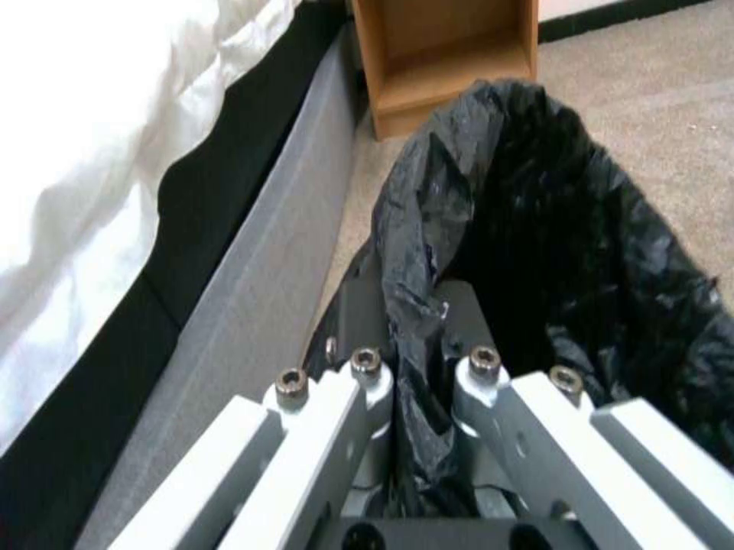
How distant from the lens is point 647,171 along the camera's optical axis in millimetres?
663

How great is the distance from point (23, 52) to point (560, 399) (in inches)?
11.42

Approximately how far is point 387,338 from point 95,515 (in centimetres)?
33.9

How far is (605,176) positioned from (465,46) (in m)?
0.98

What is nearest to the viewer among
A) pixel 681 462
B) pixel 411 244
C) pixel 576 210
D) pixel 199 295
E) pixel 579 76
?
pixel 681 462

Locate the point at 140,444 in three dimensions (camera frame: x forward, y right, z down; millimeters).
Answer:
(346, -214, 121)

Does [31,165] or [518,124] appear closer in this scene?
[518,124]

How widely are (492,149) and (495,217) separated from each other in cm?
3.6

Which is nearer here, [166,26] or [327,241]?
[166,26]

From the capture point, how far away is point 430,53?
1092mm

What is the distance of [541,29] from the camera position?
1082mm

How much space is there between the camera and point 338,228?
790mm

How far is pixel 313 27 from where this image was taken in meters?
0.84

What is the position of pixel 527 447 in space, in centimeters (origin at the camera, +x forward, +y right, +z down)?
(7.7, 3.4, 2.7)

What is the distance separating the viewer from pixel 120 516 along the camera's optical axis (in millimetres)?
315

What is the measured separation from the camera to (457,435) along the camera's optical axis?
9.5cm

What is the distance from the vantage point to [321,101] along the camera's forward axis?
2.541ft

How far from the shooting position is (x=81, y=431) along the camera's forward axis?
0.989ft

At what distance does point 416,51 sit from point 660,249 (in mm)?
1078

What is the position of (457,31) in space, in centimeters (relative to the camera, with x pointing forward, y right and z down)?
(110.4, 26.9, -53.9)

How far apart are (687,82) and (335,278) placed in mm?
817

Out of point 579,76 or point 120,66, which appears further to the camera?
point 579,76

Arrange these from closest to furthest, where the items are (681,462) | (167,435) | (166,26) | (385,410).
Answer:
(681,462) → (385,410) → (166,26) → (167,435)
